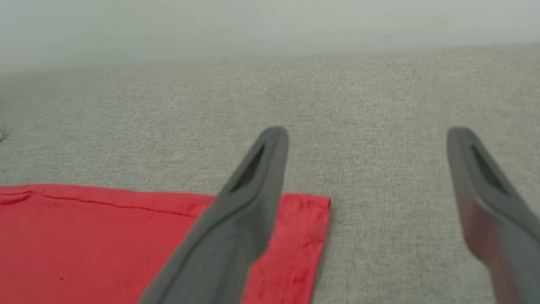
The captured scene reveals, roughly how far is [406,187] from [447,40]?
14.33 inches

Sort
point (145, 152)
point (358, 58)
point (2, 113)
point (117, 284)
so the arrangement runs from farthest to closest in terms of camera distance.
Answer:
1. point (2, 113)
2. point (358, 58)
3. point (145, 152)
4. point (117, 284)

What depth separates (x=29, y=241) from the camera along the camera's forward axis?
27.9 centimetres

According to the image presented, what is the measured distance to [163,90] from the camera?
1.268 ft

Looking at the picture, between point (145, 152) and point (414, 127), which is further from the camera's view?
point (145, 152)

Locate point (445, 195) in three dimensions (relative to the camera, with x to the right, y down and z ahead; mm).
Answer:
(102, 26, 222)

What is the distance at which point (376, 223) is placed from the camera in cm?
22.3

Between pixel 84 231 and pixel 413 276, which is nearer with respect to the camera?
pixel 413 276

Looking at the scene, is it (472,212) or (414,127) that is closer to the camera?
(472,212)

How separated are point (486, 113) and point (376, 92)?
0.288 ft

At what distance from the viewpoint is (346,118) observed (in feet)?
0.96

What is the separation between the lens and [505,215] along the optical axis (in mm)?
70

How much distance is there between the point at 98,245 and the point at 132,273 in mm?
33

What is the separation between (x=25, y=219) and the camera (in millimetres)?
293

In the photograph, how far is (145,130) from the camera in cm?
33.9

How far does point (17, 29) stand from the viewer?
0.70m

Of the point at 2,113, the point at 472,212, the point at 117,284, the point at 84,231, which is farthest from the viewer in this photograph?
the point at 2,113

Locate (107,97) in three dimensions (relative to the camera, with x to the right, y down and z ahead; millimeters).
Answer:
(-144, -51, 399)

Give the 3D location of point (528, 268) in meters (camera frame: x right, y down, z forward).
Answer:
(0.043, 0.020, 0.062)

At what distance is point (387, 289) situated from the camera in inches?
7.73

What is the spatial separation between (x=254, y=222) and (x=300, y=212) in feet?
0.50

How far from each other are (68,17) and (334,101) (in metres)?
0.52

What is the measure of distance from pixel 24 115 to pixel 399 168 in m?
0.34
